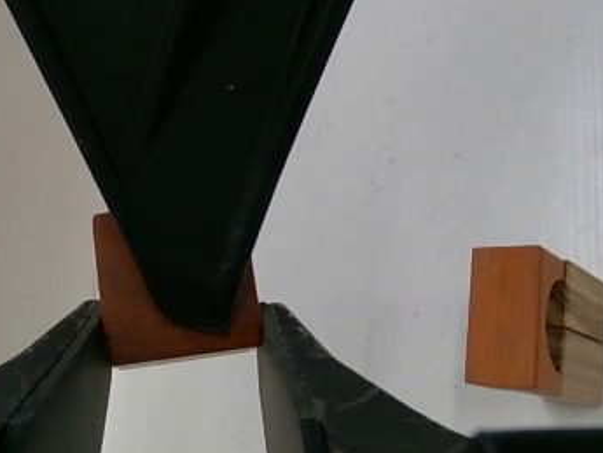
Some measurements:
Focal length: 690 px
Taking depth into account, the surface at <313, 223> and the surface at <159, 39> are 38.3 centimeters apart.
For the surface at <313, 223> versus the surface at <159, 39>, the deeper object is the surface at <313, 223>.
The z-distance from the camera to the surface at <402, 58> is 47.9 centimeters.
Checking the surface at <49, 261> against the surface at <145, 105>, the one with less depth is the surface at <145, 105>.
The real-world distance between the surface at <70, 273> and the surface at <53, 137> is approximately 12.3 centimeters.
The camera is separated from the surface at <53, 137> by 58.8 centimeters.
From the viewpoint of this photo, the surface at <70, 273> is 59.4 centimeters away.
